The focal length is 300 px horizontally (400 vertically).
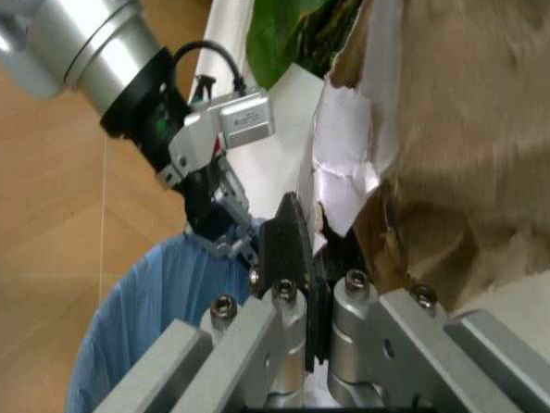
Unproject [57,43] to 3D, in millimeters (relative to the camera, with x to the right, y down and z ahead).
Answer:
(-157, -89, 209)

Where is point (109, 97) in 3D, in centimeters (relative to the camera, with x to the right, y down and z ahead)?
(-12.5, -6.2, 22.1)

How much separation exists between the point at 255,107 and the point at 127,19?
0.352 feet

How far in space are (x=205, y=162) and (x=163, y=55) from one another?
7.2cm

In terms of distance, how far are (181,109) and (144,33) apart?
0.165 feet

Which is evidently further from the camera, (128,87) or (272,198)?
(272,198)

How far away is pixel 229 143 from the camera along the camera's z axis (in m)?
0.251

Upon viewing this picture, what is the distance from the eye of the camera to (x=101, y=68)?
216 mm

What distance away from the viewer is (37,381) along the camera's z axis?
0.446 m

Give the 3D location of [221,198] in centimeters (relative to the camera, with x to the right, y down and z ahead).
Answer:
(-4.6, -0.5, 25.7)

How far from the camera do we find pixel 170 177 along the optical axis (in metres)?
0.245

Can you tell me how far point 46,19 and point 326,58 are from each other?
1.948 ft

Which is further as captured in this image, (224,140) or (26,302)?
(26,302)

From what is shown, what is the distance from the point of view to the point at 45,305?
0.524m

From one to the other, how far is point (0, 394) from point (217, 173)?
44.5 cm

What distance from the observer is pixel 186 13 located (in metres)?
1.094

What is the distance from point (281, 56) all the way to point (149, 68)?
0.406 meters

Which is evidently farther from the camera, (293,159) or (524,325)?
(293,159)

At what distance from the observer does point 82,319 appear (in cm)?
53.7

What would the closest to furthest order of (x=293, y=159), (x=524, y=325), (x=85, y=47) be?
1. (x=85, y=47)
2. (x=524, y=325)
3. (x=293, y=159)

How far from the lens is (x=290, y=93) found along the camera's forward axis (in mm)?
699

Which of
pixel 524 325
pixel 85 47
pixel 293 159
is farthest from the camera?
pixel 293 159

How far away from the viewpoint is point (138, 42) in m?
0.224
